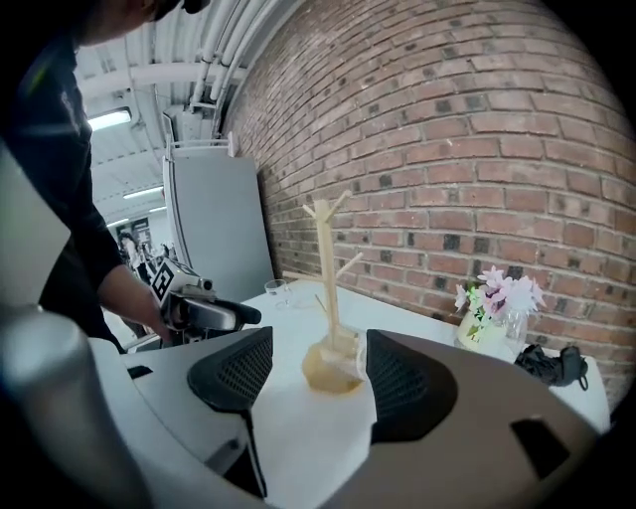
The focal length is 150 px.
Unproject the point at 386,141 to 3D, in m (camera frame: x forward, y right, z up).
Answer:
(0.353, 0.196, 0.335)

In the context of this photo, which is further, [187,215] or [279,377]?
[187,215]

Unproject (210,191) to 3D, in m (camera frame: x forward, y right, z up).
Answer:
(0.703, -0.612, 0.369)

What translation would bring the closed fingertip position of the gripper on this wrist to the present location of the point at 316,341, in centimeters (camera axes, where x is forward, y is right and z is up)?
(26.8, 0.1, -17.6)

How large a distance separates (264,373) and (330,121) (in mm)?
700

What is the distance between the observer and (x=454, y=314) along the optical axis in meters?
0.33

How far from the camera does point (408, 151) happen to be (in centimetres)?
32.0

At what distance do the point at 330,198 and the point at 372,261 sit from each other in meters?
0.29

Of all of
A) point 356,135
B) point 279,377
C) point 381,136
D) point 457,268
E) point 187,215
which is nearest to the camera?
point 279,377

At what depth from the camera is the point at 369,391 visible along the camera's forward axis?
0.731 ft

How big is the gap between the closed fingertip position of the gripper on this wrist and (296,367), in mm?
281

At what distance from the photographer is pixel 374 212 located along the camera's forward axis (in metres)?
0.46

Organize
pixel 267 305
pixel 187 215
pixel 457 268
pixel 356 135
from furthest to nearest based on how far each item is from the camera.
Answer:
1. pixel 187 215
2. pixel 267 305
3. pixel 356 135
4. pixel 457 268

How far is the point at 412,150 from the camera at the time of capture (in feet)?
1.02

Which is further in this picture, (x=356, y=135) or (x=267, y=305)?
(x=267, y=305)

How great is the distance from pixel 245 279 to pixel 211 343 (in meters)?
0.97

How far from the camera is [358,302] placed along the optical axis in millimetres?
526

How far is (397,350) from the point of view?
2.56 inches

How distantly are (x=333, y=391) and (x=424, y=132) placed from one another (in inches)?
24.69

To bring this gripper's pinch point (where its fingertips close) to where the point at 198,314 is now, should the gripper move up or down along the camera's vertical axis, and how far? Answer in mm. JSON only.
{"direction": "down", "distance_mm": 28}

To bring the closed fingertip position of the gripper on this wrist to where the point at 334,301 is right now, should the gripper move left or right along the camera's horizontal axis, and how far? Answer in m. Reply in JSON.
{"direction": "right", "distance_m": 0.034}

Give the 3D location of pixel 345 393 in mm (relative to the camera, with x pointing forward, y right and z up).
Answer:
(226, 51, -260)

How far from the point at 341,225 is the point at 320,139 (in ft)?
1.19

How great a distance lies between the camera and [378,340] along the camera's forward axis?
0.08 m

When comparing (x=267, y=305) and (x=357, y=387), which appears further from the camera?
(x=267, y=305)

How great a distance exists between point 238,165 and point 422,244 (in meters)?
1.04

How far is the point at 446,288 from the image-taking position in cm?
34.2
